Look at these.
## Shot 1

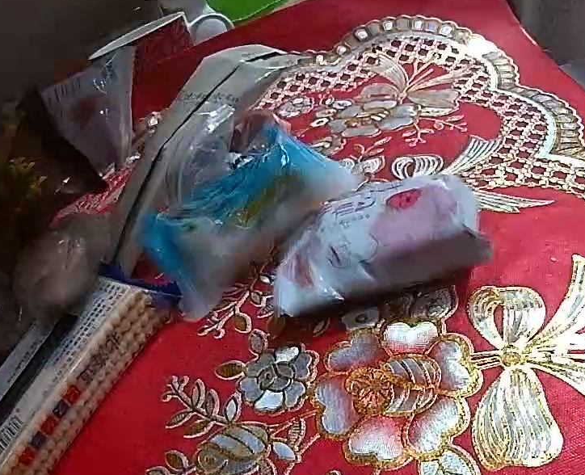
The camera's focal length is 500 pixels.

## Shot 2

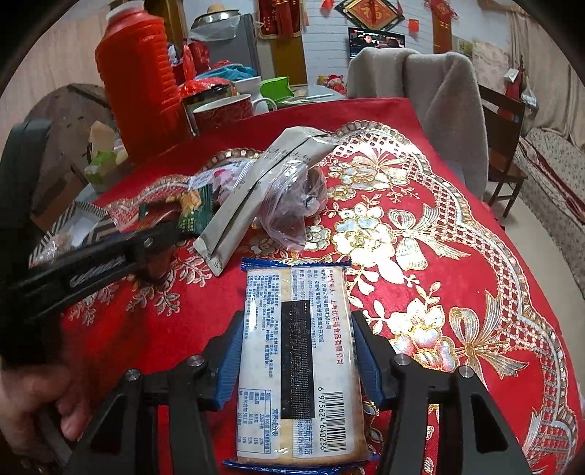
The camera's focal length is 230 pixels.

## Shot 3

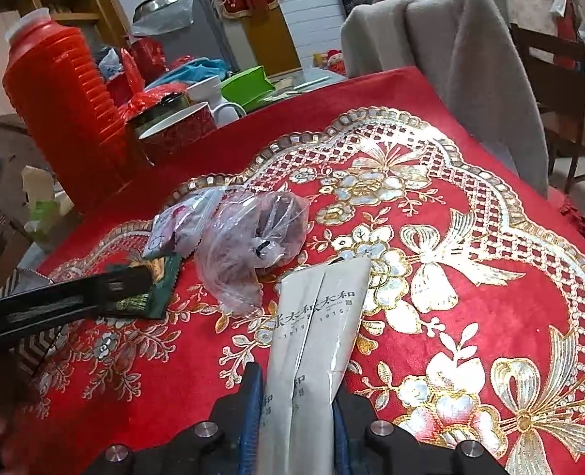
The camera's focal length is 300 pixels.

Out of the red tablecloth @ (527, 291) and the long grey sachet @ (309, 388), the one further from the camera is the red tablecloth.
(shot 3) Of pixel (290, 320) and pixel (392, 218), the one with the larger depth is pixel (392, 218).
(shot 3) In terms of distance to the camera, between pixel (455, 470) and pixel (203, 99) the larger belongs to pixel (203, 99).
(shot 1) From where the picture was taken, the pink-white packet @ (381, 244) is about 0.164 m away.
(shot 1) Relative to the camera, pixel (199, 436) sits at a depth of 0.151 m.
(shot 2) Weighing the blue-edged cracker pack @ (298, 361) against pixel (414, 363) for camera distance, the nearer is pixel (414, 363).
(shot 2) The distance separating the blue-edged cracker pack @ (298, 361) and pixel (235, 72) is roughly 1.343 m.
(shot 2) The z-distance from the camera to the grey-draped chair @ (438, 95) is 0.220 m.
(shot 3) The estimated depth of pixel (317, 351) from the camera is 0.096 m.
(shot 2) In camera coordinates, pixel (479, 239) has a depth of 0.154 m.
